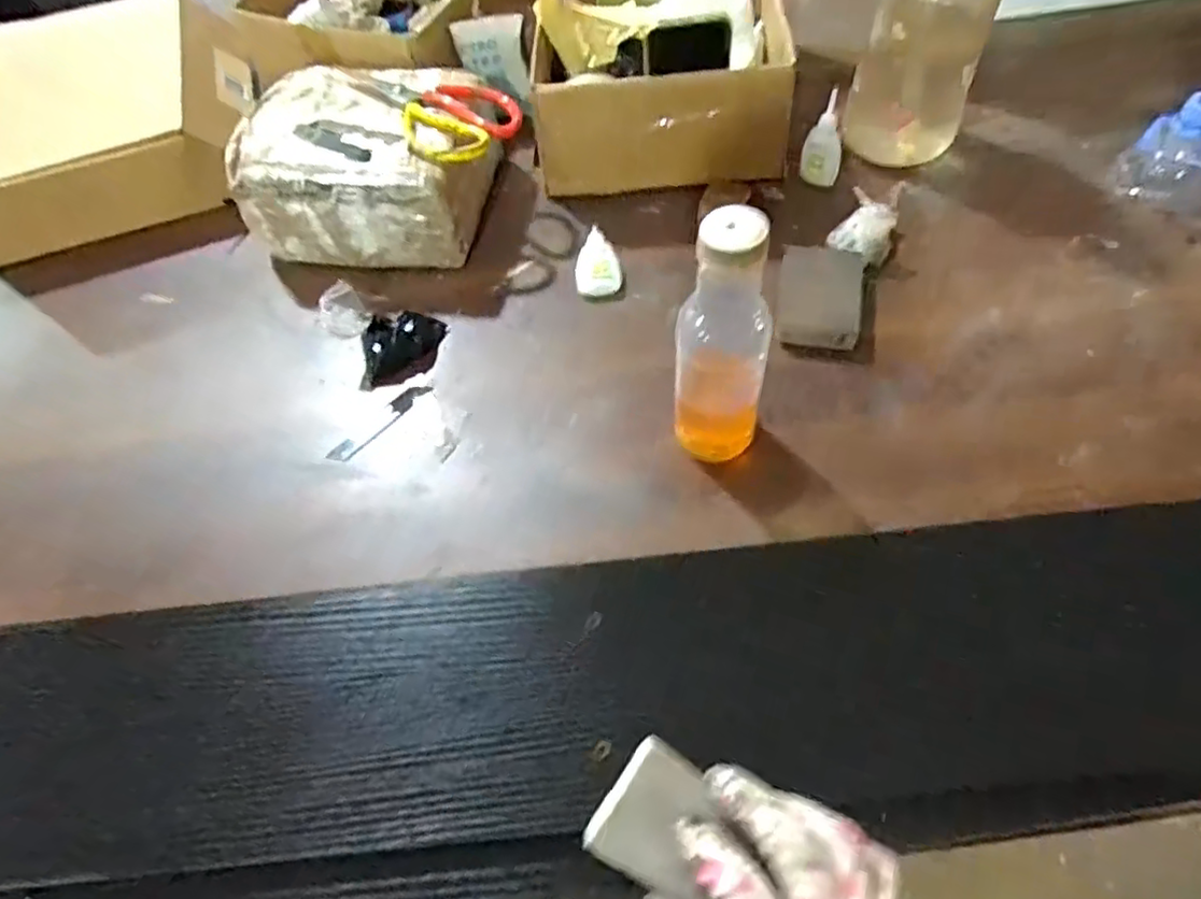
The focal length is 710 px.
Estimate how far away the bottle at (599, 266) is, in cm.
68.1
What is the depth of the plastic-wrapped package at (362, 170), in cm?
70.5
